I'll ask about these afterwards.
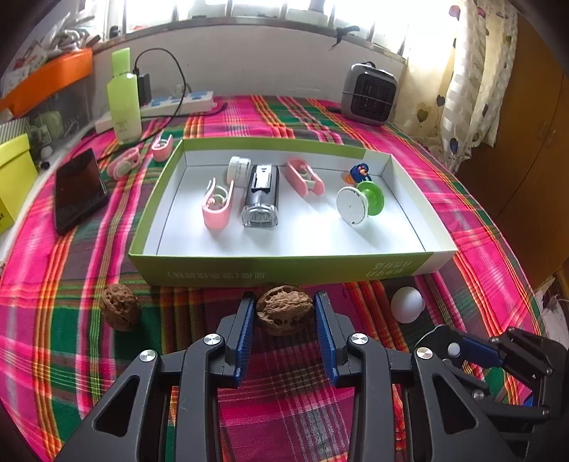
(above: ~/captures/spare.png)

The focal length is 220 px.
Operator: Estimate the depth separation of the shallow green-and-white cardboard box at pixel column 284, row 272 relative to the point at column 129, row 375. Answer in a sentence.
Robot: Measured from the camera, the shallow green-and-white cardboard box at pixel column 284, row 272 sits behind the point at column 129, row 375 by 7.7 cm.
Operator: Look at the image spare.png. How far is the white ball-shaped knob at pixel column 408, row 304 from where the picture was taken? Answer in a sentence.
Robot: The camera's distance to the white ball-shaped knob at pixel column 408, row 304 comes out to 12.6 cm.
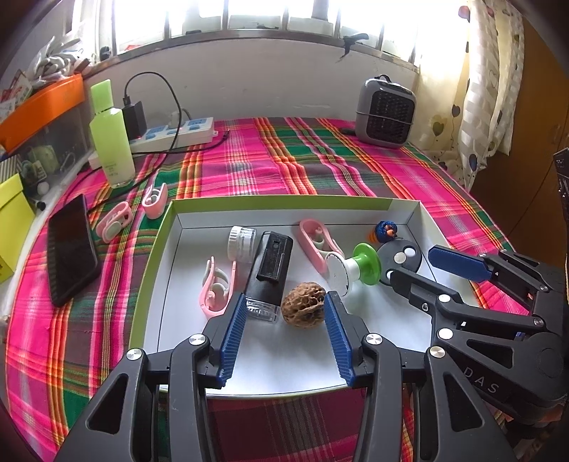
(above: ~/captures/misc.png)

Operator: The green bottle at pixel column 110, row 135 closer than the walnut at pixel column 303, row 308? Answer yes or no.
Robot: no
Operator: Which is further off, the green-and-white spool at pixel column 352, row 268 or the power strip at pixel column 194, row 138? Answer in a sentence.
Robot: Between the green-and-white spool at pixel column 352, row 268 and the power strip at pixel column 194, row 138, the more distant from the lens is the power strip.
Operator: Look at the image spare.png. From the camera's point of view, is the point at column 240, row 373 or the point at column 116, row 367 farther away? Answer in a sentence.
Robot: From the camera's viewpoint, the farther of the point at column 116, row 367 and the point at column 240, row 373 is the point at column 116, row 367.
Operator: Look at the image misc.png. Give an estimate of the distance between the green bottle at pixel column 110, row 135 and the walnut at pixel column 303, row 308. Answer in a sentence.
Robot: The estimated distance from the walnut at pixel column 303, row 308 to the green bottle at pixel column 110, row 135 is 29.6 cm.
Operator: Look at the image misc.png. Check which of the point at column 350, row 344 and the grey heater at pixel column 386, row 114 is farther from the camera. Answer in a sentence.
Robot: Between the point at column 350, row 344 and the grey heater at pixel column 386, row 114, the object deeper in the scene is the grey heater at pixel column 386, row 114.
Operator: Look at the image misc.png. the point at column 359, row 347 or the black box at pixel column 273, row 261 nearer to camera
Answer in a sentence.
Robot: Between the point at column 359, row 347 and the black box at pixel column 273, row 261, the one that comes first in depth is the point at column 359, row 347.
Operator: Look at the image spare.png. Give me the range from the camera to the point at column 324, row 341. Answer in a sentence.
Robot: The depth at the point at column 324, row 341 is 8.6 cm.
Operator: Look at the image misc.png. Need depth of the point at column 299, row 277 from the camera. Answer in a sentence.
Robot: Judging by eye, the point at column 299, row 277 is 16.8 cm from the camera.
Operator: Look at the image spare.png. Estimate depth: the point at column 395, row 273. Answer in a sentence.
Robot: The distance from the camera to the point at column 395, row 273 is 15.3 cm.
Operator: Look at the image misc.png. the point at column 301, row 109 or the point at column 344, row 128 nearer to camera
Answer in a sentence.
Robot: Of the point at column 344, row 128 and the point at column 301, row 109, the one nearer the lens is the point at column 344, row 128.
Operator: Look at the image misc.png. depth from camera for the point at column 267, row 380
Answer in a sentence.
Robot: The point at column 267, row 380 appears at a camera distance of 11.6 cm.
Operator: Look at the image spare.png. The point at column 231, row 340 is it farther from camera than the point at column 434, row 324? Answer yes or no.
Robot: no
